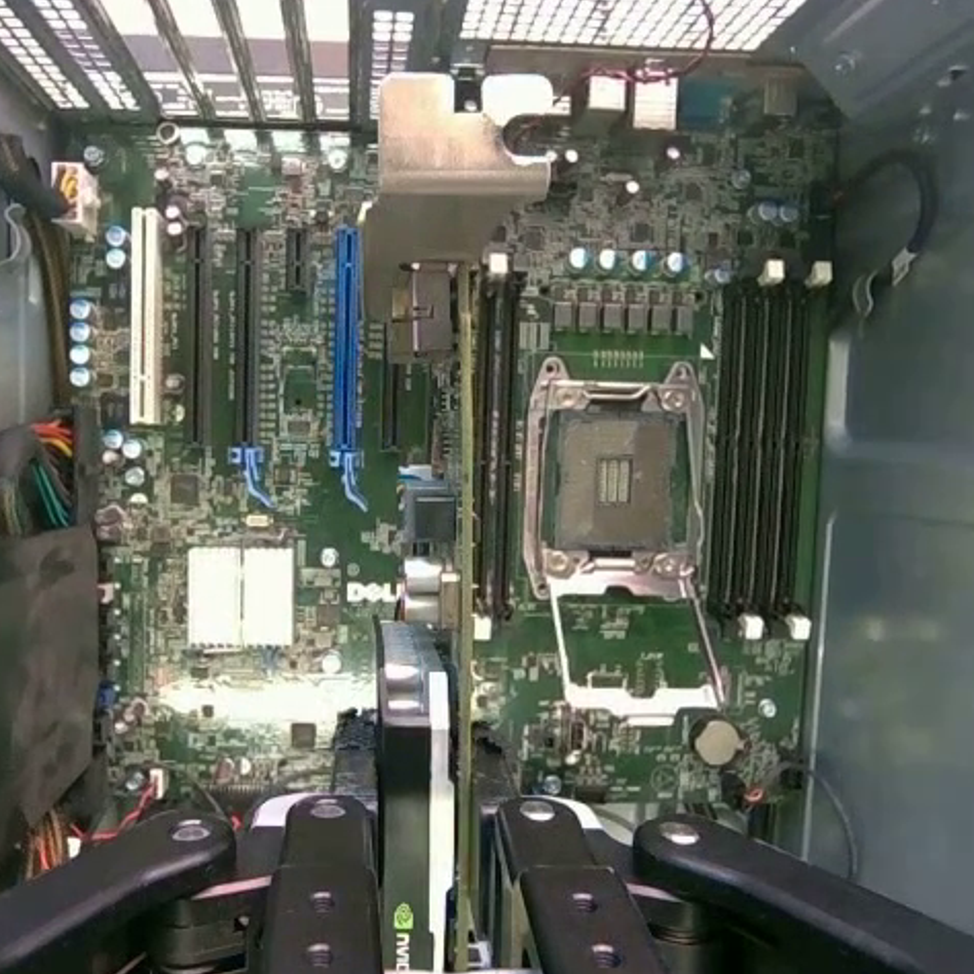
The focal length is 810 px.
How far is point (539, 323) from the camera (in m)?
0.340
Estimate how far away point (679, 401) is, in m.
0.342
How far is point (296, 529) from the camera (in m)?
0.343
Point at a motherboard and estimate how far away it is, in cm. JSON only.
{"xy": [648, 317], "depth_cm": 34.1}
